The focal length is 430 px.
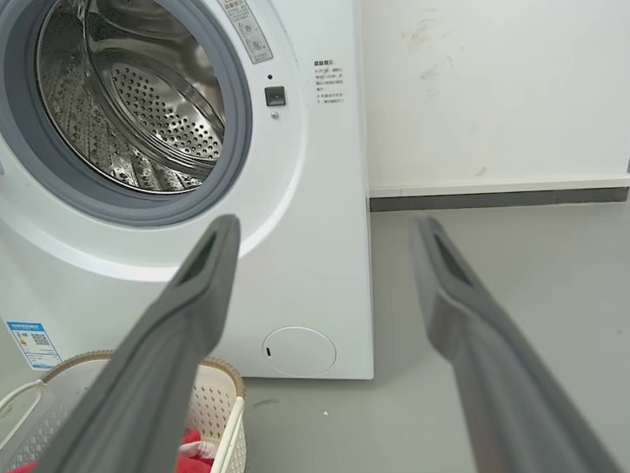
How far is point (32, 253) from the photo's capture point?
63.3cm

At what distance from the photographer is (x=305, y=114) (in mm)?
481

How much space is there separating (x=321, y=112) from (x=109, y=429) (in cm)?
43.9

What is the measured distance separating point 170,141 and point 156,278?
38.2cm

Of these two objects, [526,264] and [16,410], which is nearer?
[16,410]

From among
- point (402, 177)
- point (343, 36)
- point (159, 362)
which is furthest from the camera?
point (402, 177)

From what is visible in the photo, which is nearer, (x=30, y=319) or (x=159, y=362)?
(x=159, y=362)

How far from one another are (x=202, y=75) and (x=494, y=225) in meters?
0.77

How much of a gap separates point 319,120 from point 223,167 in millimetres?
142

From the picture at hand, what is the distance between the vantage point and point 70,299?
0.67 metres

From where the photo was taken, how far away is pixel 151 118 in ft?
2.88

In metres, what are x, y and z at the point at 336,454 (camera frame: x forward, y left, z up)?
(0.637, -0.030, -0.309)

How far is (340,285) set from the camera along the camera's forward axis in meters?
0.60

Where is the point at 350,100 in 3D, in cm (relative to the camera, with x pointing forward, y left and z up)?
(46.0, -3.7, 14.7)

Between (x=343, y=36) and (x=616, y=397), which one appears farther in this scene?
(x=616, y=397)

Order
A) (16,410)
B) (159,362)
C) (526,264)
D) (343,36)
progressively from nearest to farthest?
(159,362), (343,36), (16,410), (526,264)

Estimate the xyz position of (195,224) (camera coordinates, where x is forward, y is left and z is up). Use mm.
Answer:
(594, 164, 17)

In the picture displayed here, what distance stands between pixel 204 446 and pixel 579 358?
1.982 ft

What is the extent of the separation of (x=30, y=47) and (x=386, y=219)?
2.840 feet

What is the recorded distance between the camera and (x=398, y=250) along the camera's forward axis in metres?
1.03

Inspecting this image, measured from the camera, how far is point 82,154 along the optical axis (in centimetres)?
65.7

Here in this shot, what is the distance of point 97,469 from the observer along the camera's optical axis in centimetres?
6.0

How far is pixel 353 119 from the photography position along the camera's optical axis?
0.47 m
